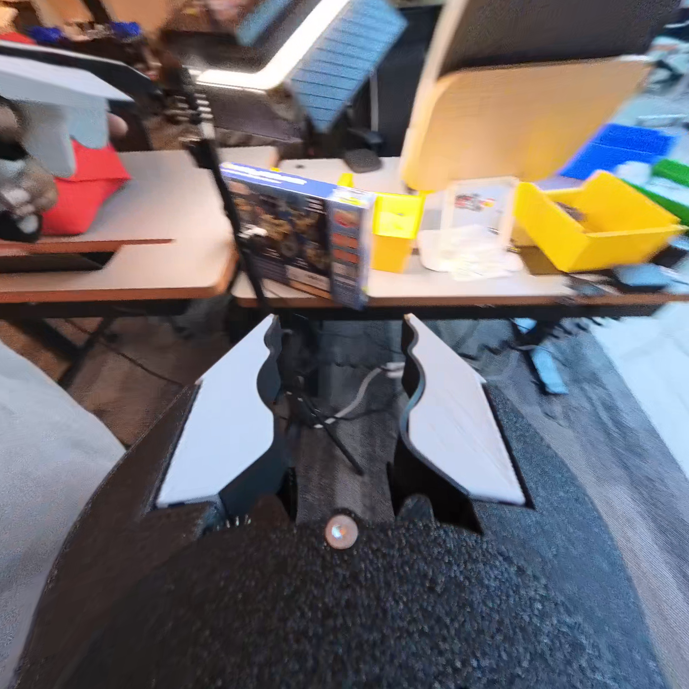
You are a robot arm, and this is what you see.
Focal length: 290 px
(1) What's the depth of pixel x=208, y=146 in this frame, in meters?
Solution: Approximately 0.39 m.
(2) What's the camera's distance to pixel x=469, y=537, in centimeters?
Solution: Depth: 5 cm.
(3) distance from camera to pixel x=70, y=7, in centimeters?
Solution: Looks like 319 cm.
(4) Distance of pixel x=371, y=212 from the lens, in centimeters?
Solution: It's about 47 cm away.
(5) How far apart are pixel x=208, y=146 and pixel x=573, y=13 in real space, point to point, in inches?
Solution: Close to 19 in.
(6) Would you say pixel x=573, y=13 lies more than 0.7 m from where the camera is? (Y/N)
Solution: N
